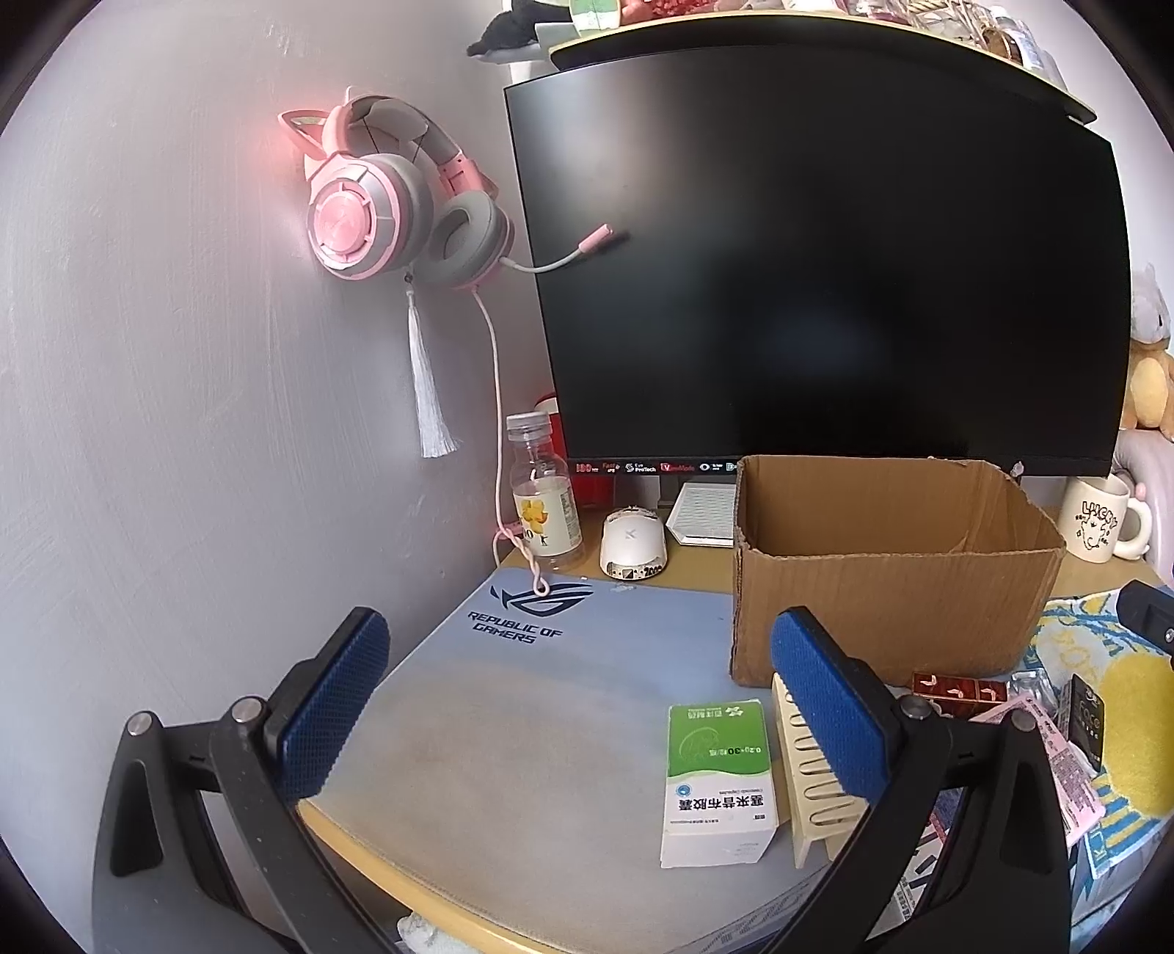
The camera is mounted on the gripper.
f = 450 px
check: width of the bottle at (x=540, y=478) < 2.3 cm? (yes/no) No.
Please estimate the real-world length of the bottle at (x=540, y=478), taking its longest visible dimension. (Unit: centimetres) Use a full sentence. The true length of the bottle at (x=540, y=478), not its pixel size, is 15.0 cm.
Can you see whether the bottle at (x=540, y=478) or the headset at (x=373, y=220) is farther from the camera? Use a full sentence. Between the bottle at (x=540, y=478) and the headset at (x=373, y=220), the one lying at greater depth is the bottle.
Where along the depth axis is the cardboard box at (x=927, y=564), counting from the camera? (Unit: centimetres) Use a full sentence. Along the camera's viewing axis, the cardboard box at (x=927, y=564) is 18.0 cm out.
